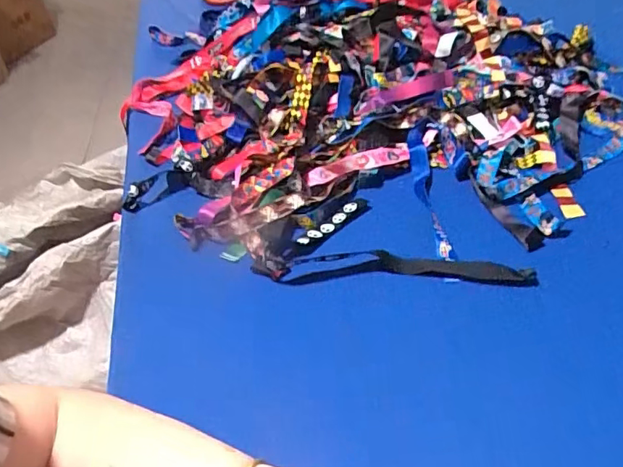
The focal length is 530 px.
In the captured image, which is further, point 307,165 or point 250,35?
point 250,35

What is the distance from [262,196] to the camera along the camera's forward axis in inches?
23.09

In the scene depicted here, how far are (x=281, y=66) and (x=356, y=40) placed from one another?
4.21 inches

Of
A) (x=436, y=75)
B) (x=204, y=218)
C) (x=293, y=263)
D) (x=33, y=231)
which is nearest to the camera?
(x=293, y=263)

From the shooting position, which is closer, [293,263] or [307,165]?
[293,263]

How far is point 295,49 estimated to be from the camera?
702 mm

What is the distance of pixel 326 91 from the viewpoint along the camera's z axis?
27.44 inches

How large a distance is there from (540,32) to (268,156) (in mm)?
443

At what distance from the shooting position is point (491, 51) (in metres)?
0.72

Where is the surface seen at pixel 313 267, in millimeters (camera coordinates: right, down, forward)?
(2, 34, 520)

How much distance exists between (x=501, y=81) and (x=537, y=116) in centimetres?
7.3

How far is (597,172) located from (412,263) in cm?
26.3

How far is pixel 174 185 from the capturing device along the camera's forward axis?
0.63 metres

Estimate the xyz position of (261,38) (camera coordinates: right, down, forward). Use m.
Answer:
(-0.070, -0.274, 0.747)

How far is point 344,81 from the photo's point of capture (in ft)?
2.31

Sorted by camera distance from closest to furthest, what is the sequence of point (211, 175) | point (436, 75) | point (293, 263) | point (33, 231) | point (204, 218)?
point (293, 263)
point (204, 218)
point (211, 175)
point (436, 75)
point (33, 231)

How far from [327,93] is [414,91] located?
0.11 metres

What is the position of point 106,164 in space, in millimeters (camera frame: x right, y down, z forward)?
(-536, -181, 1389)

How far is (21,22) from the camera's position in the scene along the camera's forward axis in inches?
93.77

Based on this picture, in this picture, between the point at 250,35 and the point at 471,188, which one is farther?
the point at 250,35

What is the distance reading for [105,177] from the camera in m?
1.39

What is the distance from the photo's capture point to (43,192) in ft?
5.15

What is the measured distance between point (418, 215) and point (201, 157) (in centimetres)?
28.2
